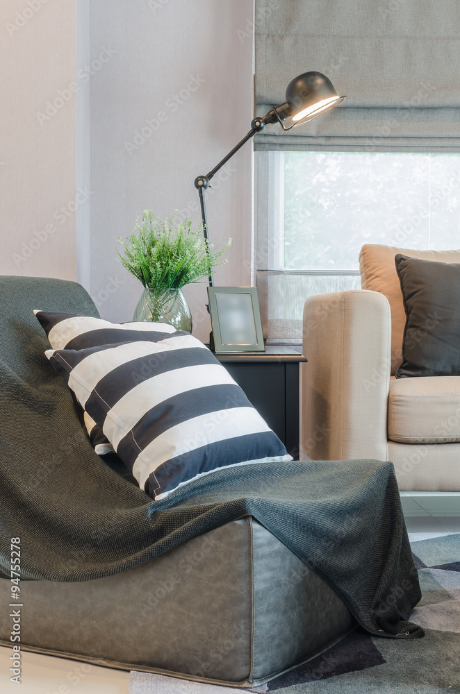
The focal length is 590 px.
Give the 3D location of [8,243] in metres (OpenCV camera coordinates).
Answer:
(-0.82, -0.38, 2.20)

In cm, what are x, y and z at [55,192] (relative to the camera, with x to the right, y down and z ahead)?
(-65, -58, 221)

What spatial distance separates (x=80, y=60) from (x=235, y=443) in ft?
6.24

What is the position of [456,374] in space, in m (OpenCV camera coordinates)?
(0.75, 0.09, 1.97)

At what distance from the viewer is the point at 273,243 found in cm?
271

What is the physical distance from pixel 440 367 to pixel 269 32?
165 cm

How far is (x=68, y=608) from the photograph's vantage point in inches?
40.4

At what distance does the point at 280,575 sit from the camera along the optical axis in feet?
3.15

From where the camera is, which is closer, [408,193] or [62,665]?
[62,665]

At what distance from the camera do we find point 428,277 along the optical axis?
6.66 feet

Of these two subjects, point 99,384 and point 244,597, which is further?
point 99,384

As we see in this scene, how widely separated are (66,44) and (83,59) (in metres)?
0.23

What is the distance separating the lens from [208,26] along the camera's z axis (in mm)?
2641

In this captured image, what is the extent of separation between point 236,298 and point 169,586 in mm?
1216

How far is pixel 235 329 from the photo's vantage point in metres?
1.98

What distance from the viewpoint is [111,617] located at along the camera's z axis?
1.00 m

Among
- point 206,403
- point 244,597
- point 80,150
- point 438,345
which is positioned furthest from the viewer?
point 80,150

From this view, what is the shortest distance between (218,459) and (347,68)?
215cm

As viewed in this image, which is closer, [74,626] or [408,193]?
[74,626]

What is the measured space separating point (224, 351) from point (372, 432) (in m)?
0.53

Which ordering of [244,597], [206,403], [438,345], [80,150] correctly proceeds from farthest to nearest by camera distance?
1. [80,150]
2. [438,345]
3. [206,403]
4. [244,597]

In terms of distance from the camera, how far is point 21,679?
994 mm

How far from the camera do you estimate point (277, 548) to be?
959 millimetres
